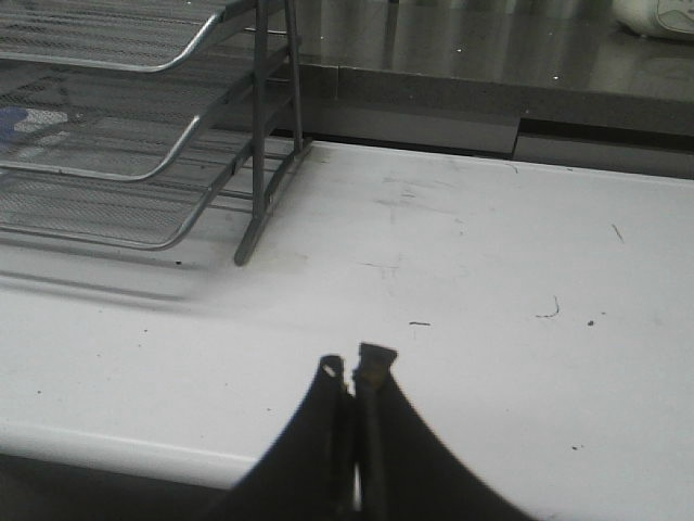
**Compute the depth of pixel (662, 224) in camera coordinates.
a) 553 mm b) 3019 mm c) 1714 mm d) 973 mm**
a

**How much distance separates the camera from pixel (251, 357)?
a) 351 mm b) 217 mm**
a

**Please tell me the depth of pixel (648, 115) as seen from the camera.
a) 1132 mm b) 614 mm**
b

**What's the z-distance of pixel (580, 241) from the camera?
a) 323 mm b) 1281 mm c) 511 mm d) 809 mm**
c

**Depth of pixel (378, 113) from the viewer?
a) 659 mm b) 1078 mm c) 403 mm**
a

**Pixel (489, 312) — depth?
a) 407 mm b) 228 mm**
a

